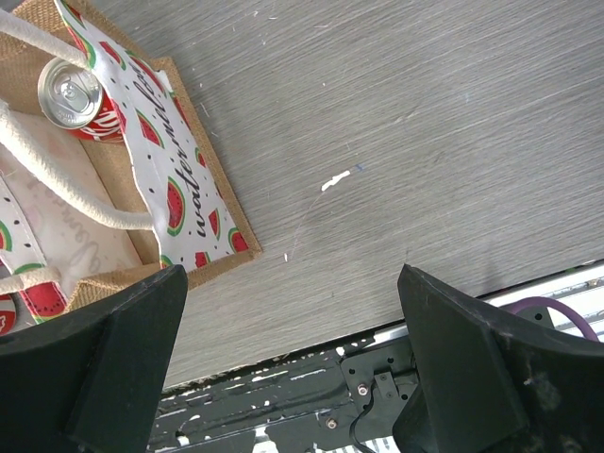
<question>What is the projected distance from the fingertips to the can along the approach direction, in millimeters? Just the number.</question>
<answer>167</answer>
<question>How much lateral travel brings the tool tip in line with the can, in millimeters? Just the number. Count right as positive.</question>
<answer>-164</answer>
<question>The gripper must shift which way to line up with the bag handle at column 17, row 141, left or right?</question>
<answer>left</answer>
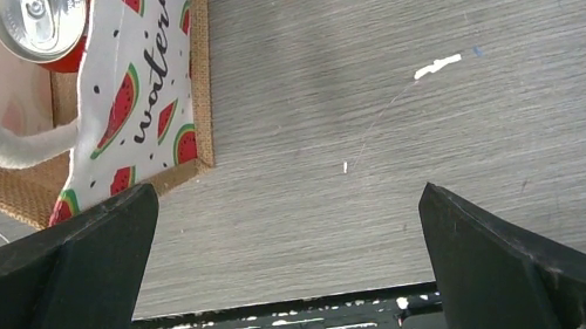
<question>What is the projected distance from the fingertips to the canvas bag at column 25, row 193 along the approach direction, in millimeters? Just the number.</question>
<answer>33</answer>
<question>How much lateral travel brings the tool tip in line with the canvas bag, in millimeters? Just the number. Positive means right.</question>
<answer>-120</answer>
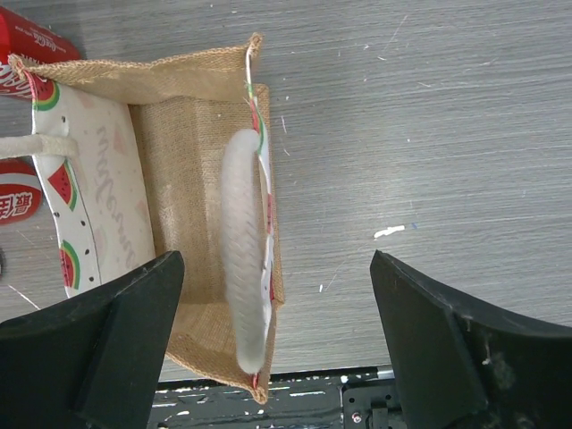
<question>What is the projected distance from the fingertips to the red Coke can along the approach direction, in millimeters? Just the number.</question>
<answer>174</answer>
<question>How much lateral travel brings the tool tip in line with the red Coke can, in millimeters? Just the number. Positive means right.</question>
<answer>-181</answer>
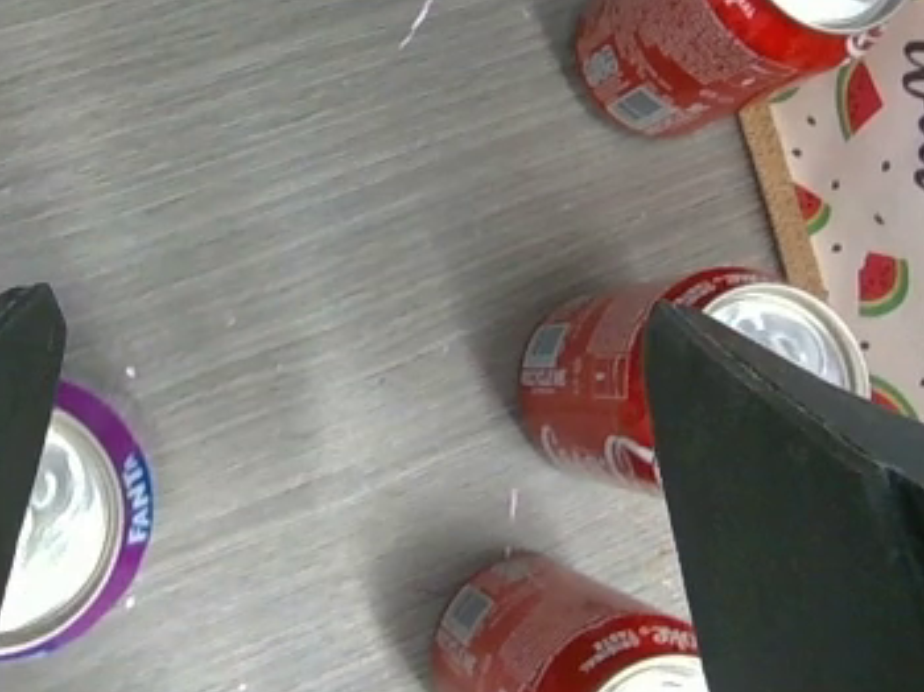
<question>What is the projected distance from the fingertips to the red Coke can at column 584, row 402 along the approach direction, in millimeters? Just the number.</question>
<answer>60</answer>
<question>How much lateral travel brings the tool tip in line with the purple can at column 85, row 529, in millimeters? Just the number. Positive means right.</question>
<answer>-59</answer>
